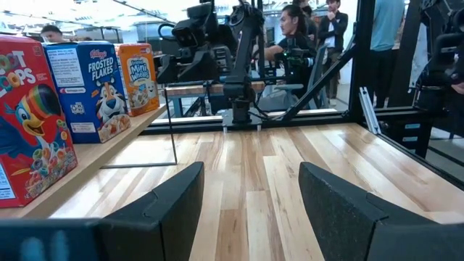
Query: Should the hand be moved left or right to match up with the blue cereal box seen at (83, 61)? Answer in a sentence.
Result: With respect to the fingers, the blue cereal box seen at (83, 61) is located on the left.
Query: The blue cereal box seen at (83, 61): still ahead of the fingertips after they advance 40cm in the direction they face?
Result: no
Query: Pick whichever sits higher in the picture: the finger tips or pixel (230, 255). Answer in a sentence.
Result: The finger tips are higher in the picture.
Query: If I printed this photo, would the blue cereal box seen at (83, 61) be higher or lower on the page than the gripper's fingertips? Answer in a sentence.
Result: In the photo, the blue cereal box seen at (83, 61) appears higher than the gripper's fingertips.
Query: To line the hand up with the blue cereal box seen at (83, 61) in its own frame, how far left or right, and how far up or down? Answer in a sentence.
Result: The alignment correction needed for the blue cereal box seen at (83, 61) in gripper coordinates is 18.4cm to the left and 4.0cm up.
